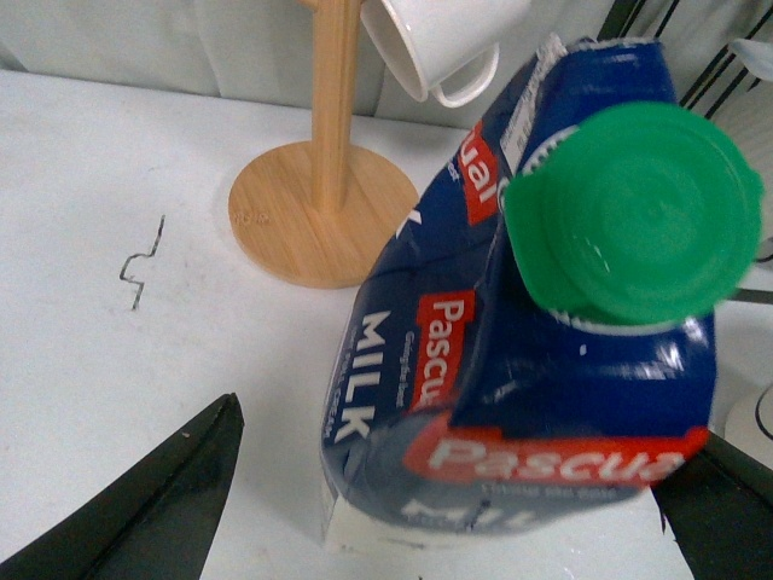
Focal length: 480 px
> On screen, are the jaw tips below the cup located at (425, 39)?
Yes.
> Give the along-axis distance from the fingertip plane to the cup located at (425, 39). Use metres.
Still 0.163m.
